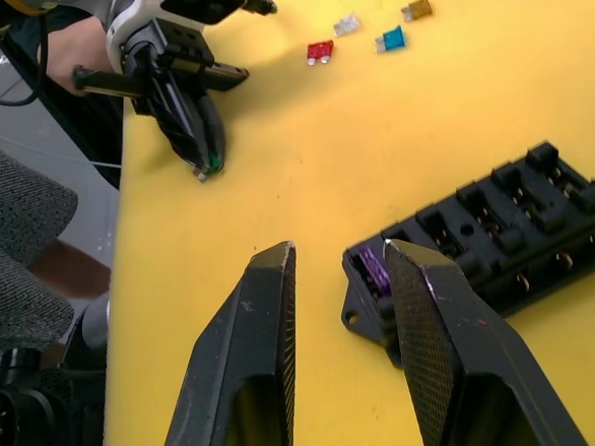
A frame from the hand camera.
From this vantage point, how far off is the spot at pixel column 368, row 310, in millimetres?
156 millimetres

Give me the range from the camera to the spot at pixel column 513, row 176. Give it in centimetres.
15.7 centimetres

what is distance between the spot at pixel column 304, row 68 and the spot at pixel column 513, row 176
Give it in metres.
0.180 metres

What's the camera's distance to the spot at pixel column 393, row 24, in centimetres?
28.2 centimetres

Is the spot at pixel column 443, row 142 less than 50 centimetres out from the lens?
Yes

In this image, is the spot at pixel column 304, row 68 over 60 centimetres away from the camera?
No

